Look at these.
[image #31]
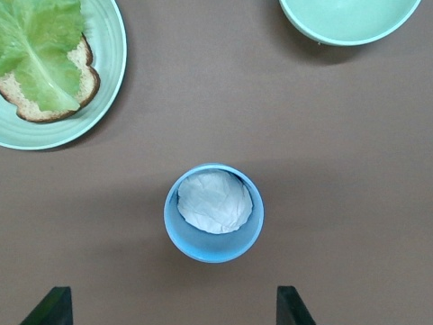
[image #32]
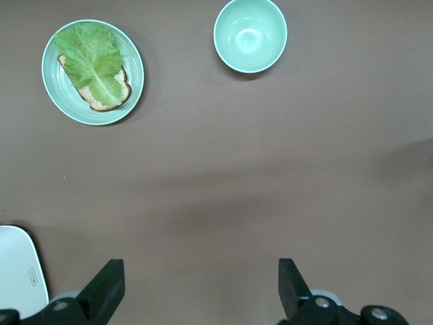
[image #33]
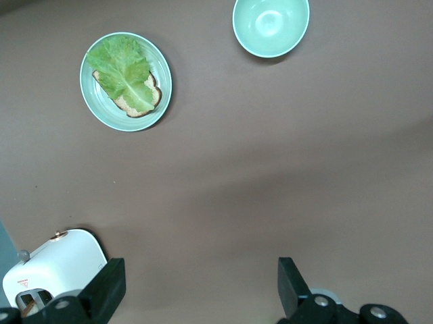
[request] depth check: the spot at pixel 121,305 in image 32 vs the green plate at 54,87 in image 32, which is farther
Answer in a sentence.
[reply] Checking the spot at pixel 121,305 in image 32 against the green plate at 54,87 in image 32, the farther from the camera turns out to be the spot at pixel 121,305 in image 32.
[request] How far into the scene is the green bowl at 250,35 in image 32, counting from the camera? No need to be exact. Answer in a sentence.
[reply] Measured from the camera, the green bowl at 250,35 in image 32 is 51 centimetres away.
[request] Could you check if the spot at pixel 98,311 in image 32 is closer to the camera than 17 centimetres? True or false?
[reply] True.
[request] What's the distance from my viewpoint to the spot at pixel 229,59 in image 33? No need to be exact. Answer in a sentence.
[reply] From the lens, the spot at pixel 229,59 in image 33 is about 54 centimetres away.
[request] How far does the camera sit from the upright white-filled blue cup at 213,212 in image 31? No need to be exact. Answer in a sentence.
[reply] Relative to the camera, the upright white-filled blue cup at 213,212 in image 31 sits at a depth of 33 centimetres.
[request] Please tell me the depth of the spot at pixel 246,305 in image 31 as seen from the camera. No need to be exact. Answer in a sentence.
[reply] The spot at pixel 246,305 in image 31 has a depth from the camera of 39 centimetres.
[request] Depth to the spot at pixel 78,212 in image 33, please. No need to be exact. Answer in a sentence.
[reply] The spot at pixel 78,212 in image 33 is at a depth of 66 centimetres.
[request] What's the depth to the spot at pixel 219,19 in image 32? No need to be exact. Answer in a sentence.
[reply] The distance from the camera to the spot at pixel 219,19 in image 32 is 48 centimetres.
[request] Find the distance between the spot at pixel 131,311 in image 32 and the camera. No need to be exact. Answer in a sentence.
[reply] The spot at pixel 131,311 in image 32 lies at roughly 63 centimetres from the camera.
